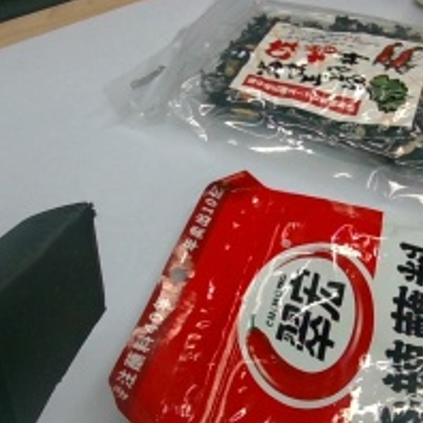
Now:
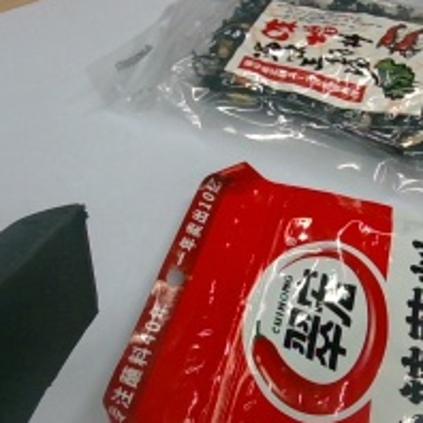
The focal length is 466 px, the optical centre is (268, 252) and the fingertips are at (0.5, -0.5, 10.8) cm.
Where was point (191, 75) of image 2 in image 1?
[199, 92]
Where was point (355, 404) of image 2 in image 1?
[341, 391]
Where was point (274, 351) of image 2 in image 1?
[267, 342]
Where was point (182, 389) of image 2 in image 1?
[181, 374]
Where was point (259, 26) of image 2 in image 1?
[263, 46]
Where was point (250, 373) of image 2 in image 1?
[243, 362]
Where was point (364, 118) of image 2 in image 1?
[358, 130]
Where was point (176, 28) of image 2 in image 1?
[187, 49]
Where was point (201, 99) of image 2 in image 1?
[208, 114]
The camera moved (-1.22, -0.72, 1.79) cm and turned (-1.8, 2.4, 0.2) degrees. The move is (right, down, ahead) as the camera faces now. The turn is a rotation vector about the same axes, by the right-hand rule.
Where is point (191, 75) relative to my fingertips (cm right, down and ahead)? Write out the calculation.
Same point in image 1: (199, 92)
Lens distortion: small
With the camera's turn undone = (199, 92) rotated by (1.8, -2.4, -0.2) degrees = (177, 75)
Parallax in x = 177 - 191 = -14 px
Pixels from centre = 177 - 268 = -91 px
Depth = (focal length * move right - pixels from centre * move ahead) / parallax = (466 * (-1.22) - (-91) * 1.79) / (-14) = (-568.52 - (-162.89)) / (-14) = -405.63 / (-14) = 29.0 cm
Right of the camera = (x - centre x) * depth / focal length = (191 - 268) * 29.0 / 466 = -4.8 cm
Down from the camera = (y - centre y) * depth / focal length = (75 - 252) * 29.0 / 466 = -11.0 cm
Offset = (right, down, depth) - fingertips = (-4.8, -11.0, 29.0) - (0.5, -0.5, 10.8) = (-5.3, -10.5, 18.2) cm
Between the fingers? no
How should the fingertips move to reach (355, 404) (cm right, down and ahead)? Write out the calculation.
Same point in image 1: (341, 391)
Lens distortion: small
With the camera's turn undone = (341, 391) rotated by (1.8, -2.4, -0.2) degrees = (321, 374)
Parallax in x = 321 - 355 = -34 px
Pixels from centre = 321 - 268 = 53 px
Depth = (focal length * move right - pixels from centre * move ahead) / parallax = (466 * (-1.22) - 53 * 1.79) / (-34) = (-568.52 - 94.87) / (-34) = -663.39 / (-34) = 19.5 cm
Right of the camera = (x - centre x) * depth / focal length = (355 - 268) * 19.5 / 466 = 3.6 cm
Down from the camera = (y - centre y) * depth / focal length = (404 - 252) * 19.5 / 466 = 6.4 cm
Offset = (right, down, depth) - fingertips = (3.6, 6.4, 19.5) - (0.5, -0.5, 10.8) = (3.1, 6.9, 8.7) cm
Between the fingers? no
